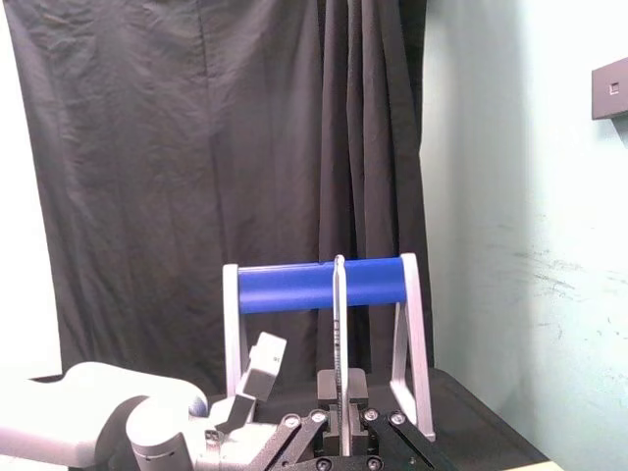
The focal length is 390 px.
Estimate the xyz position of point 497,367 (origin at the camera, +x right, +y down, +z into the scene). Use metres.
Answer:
(0.503, 0.354, 1.078)

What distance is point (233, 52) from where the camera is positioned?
4.013ft

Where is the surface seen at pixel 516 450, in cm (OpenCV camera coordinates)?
(28.6, 30.2, 55.2)

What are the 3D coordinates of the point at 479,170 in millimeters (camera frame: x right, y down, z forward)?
(451, -200, 1075)

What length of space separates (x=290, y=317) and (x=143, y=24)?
1077 mm

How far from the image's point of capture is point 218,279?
1304 millimetres

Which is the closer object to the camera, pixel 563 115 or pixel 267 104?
pixel 563 115

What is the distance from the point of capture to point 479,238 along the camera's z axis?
110.5 cm

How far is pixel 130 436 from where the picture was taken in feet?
1.218

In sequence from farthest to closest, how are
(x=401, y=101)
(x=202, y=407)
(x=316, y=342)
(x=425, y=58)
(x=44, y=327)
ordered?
(x=44, y=327)
(x=425, y=58)
(x=316, y=342)
(x=401, y=101)
(x=202, y=407)

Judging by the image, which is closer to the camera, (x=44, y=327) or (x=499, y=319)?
(x=499, y=319)

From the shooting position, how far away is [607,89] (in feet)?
2.119

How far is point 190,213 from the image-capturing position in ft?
4.260

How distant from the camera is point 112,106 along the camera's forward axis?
1313 mm

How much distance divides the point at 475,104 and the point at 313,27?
52.6 cm

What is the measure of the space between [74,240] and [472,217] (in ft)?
4.453

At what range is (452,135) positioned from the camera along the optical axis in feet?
3.899

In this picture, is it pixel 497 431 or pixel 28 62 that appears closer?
pixel 497 431

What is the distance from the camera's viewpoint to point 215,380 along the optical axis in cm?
133.8

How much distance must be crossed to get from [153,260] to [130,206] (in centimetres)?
20.3

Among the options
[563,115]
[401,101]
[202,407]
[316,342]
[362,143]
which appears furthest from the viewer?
[316,342]

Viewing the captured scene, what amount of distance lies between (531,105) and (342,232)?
0.554m

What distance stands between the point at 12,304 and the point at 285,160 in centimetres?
115.6
